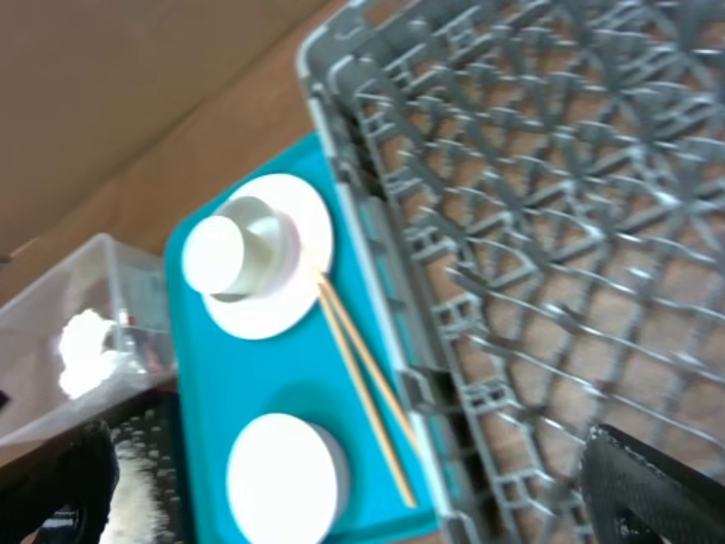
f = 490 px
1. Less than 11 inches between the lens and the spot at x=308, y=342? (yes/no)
No.
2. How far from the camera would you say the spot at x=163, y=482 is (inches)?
22.5 inches.
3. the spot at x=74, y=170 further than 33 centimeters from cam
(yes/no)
Yes.
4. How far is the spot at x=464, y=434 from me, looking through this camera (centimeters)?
38.6 centimeters.
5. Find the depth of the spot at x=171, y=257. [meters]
0.638 meters.
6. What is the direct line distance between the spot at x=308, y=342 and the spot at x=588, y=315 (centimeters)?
26.4 centimeters.
